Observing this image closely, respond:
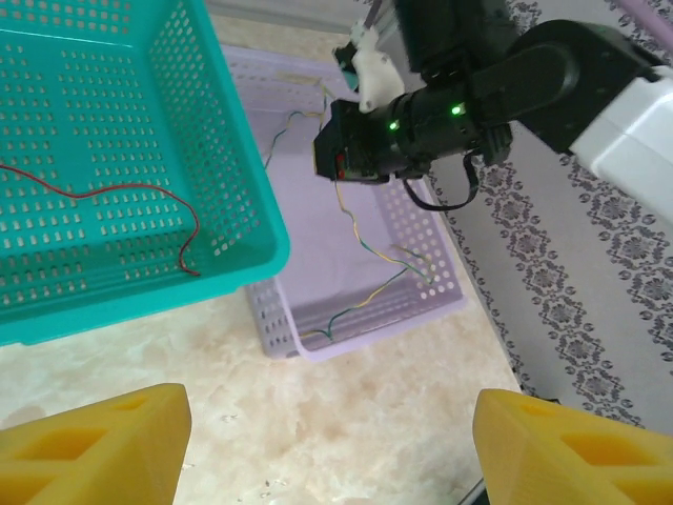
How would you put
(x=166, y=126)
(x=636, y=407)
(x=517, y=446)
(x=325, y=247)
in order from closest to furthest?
1. (x=517, y=446)
2. (x=166, y=126)
3. (x=325, y=247)
4. (x=636, y=407)

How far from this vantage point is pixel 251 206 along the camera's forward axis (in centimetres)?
37.3

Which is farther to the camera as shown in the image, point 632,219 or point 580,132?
point 632,219

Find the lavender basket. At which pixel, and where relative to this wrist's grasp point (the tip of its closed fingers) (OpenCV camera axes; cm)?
(431, 226), offset (13.3, -7.3, 44.8)

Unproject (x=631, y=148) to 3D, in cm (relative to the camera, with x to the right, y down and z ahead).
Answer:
(15.8, -5.6, 21.4)

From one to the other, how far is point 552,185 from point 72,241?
62.0 centimetres

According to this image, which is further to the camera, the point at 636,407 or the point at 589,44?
the point at 636,407

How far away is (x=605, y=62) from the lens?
0.210 metres

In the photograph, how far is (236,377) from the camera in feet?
1.321

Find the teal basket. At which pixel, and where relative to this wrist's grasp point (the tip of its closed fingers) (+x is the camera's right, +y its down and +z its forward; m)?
[137,310], offset (-0.130, 0.003, 0.183)

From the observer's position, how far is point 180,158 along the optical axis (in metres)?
0.440

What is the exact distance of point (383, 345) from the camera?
517 mm

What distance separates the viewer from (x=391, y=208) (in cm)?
58.7

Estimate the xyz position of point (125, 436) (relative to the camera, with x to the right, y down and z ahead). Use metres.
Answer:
(-0.034, 0.030, 0.068)

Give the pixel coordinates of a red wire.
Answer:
(118, 187)

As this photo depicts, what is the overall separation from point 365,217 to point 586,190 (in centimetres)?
31.6

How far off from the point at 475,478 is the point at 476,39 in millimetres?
506

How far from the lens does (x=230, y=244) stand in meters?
0.401

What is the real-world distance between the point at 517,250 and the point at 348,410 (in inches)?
15.81

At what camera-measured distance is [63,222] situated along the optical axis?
0.363 m
